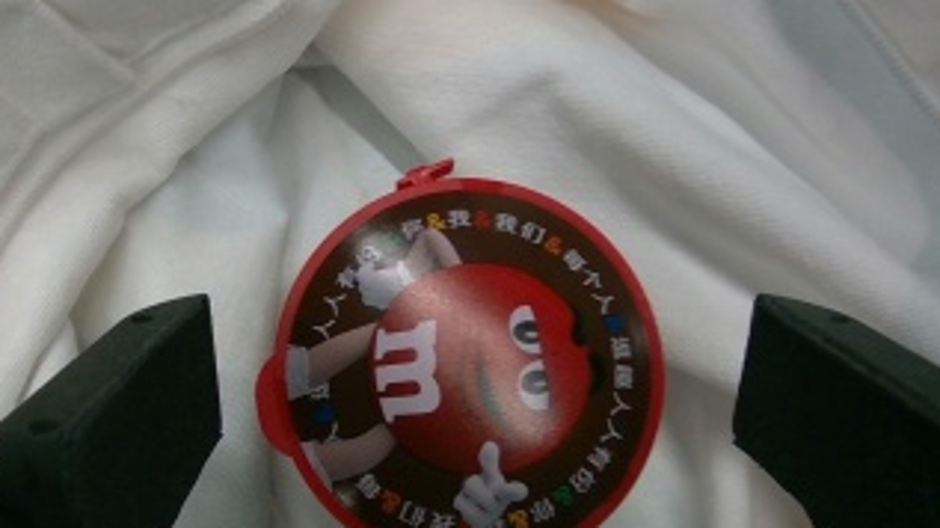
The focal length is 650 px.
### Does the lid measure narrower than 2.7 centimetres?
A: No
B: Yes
A

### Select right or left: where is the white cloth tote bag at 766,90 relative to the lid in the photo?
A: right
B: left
A

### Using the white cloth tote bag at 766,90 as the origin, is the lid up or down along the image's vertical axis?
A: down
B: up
A

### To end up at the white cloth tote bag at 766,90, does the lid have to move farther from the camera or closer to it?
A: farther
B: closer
A

